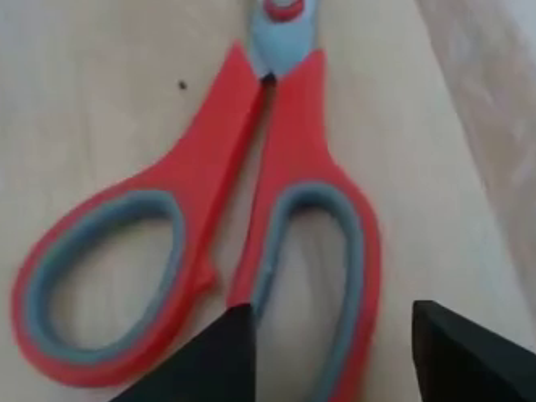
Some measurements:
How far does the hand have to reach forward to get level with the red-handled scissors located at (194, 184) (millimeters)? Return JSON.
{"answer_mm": 22}

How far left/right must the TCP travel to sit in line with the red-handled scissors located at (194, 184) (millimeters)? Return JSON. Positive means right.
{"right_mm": -30}

